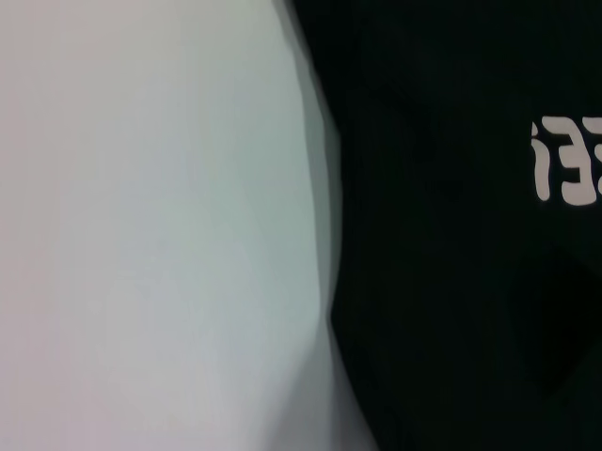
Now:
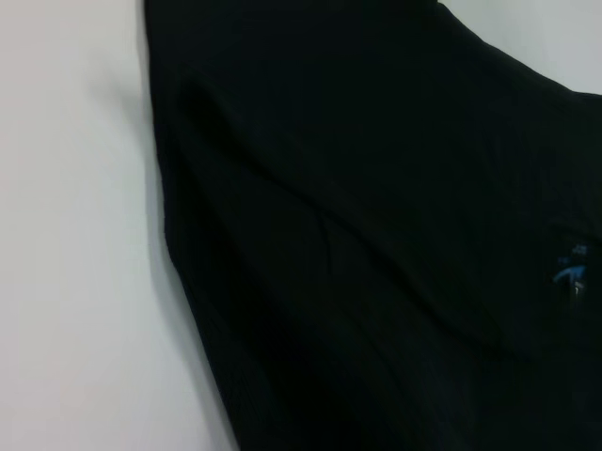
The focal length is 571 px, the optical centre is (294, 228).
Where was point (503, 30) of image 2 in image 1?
out of view
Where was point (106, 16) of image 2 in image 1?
out of view
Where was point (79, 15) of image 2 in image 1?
out of view
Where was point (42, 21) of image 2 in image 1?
out of view
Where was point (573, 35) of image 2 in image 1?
out of view
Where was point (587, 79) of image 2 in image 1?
out of view
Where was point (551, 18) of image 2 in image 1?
out of view
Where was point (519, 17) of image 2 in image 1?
out of view
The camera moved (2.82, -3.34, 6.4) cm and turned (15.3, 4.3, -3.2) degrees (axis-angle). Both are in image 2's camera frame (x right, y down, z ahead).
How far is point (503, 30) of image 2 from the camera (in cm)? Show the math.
Same point in image 1: out of view, so can't triangulate
Estimated depth ≈ 53.6 cm
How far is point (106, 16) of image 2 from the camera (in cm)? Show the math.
Same point in image 1: out of view, so can't triangulate
Estimated depth ≈ 24.7 cm
